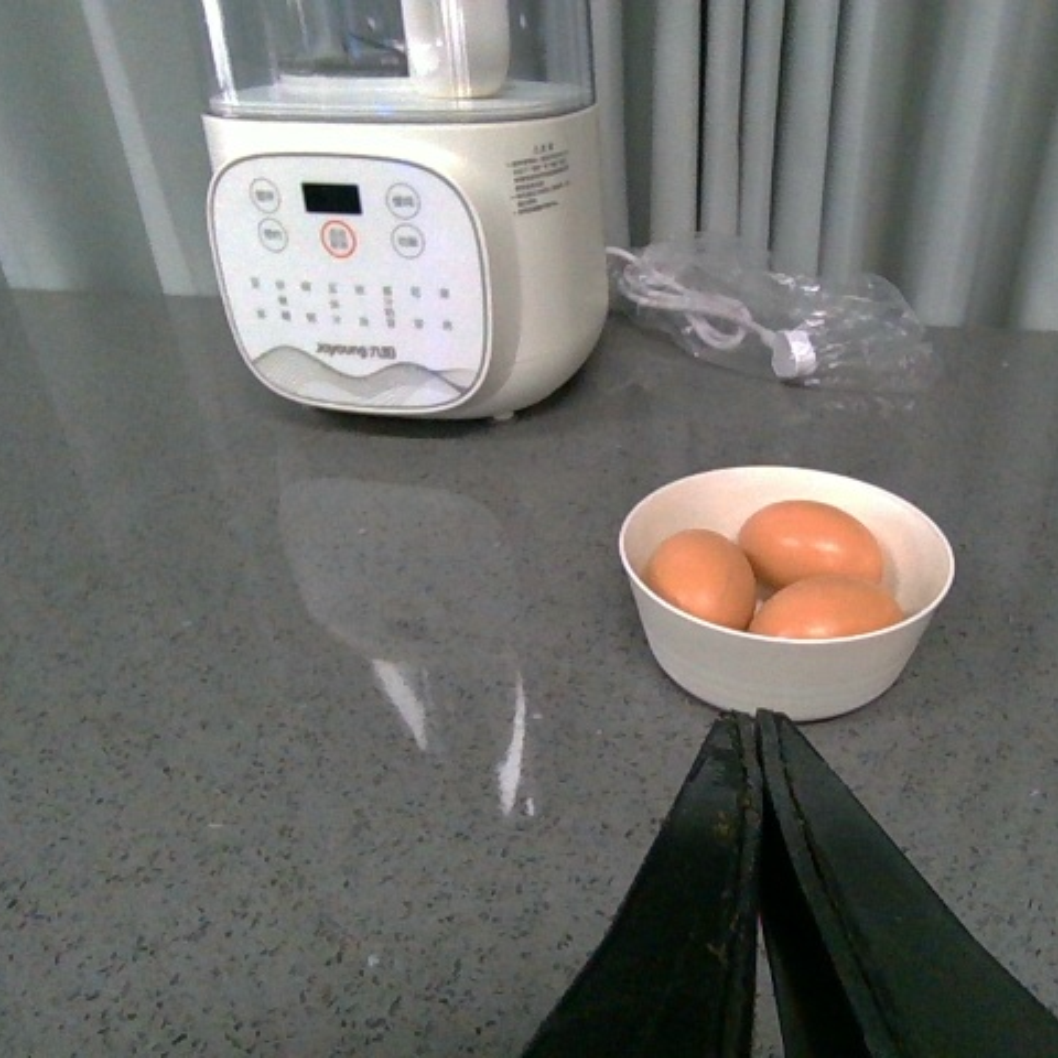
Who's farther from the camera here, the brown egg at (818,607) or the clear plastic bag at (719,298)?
the clear plastic bag

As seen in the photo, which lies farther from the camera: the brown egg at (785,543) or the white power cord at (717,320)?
the white power cord

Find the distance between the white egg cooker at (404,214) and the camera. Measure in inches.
16.6 inches

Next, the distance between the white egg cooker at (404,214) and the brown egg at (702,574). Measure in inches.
9.7 inches

